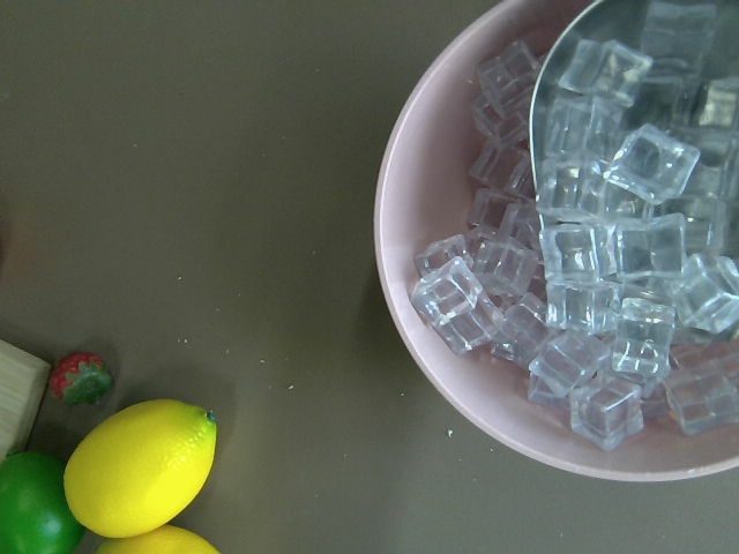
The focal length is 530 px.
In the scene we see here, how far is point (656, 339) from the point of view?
0.212 meters

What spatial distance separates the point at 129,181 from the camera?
339 mm

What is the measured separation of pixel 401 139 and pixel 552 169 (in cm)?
6.3

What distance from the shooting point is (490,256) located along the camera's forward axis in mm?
252

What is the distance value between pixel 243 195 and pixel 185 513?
0.668 ft

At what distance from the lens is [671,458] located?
0.693ft

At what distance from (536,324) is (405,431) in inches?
4.54

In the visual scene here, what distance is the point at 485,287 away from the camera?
9.90 inches

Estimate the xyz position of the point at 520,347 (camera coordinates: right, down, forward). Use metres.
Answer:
(0.070, 0.034, 0.250)

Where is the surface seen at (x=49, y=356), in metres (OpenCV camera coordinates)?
(-0.212, 0.053, 0.350)

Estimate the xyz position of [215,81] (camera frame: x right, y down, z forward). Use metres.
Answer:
(-0.096, -0.119, 0.328)

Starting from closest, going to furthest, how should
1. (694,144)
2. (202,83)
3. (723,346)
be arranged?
1. (694,144)
2. (723,346)
3. (202,83)

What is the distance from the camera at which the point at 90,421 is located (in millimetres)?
346

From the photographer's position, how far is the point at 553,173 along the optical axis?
0.713 ft

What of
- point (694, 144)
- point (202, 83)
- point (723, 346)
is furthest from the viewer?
point (202, 83)

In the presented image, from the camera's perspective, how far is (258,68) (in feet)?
1.063

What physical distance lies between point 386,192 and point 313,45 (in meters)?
0.149

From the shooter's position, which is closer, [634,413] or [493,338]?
[634,413]

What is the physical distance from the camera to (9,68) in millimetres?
349

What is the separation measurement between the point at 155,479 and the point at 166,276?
12.1 centimetres

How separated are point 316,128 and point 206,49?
8.7 centimetres

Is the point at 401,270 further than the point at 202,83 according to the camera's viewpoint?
No

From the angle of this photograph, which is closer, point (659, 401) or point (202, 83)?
point (659, 401)
